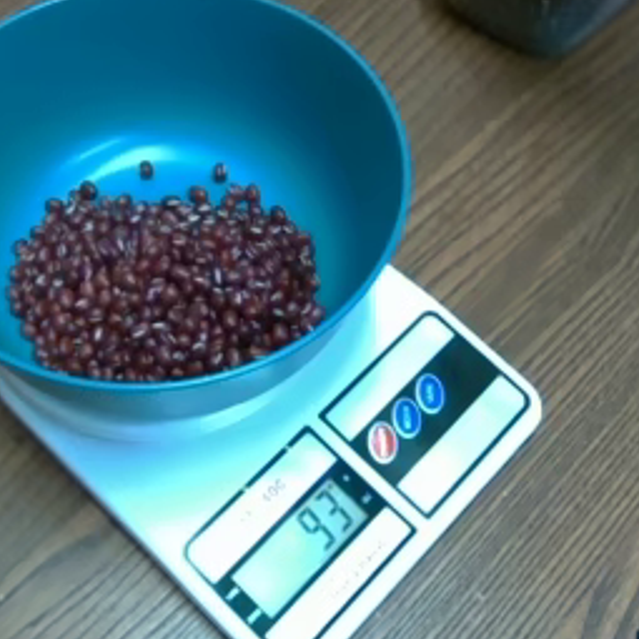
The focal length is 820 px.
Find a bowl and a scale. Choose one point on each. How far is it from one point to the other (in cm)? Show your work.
Bowl: pixel (176, 73), depth: about 32.5 cm
Scale: pixel (286, 497), depth: about 29.7 cm
Offset in the image plane: about 17.0 cm
Depth offset = 32.5 - 29.7 = 2.8 cm
Distance = sqrt(offset in the image plane^2 + depth offset^2) = sqrt(17.0^2 + 2.8^2) = 17.2 cm
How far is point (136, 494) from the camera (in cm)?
29.4
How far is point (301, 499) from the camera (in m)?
0.30
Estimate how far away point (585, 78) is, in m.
0.42
